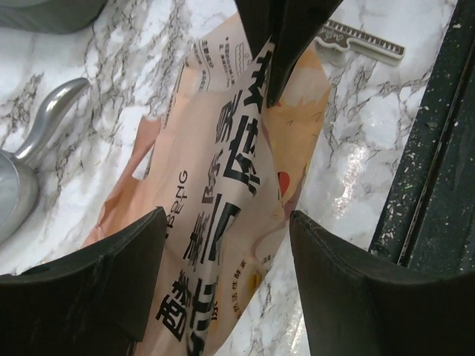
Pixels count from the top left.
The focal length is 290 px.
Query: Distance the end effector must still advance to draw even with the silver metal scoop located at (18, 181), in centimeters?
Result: 7.9 centimeters.
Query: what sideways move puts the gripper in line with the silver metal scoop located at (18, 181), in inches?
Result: Left: 7.3 inches.
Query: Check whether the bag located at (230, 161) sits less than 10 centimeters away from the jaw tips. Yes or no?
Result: Yes.
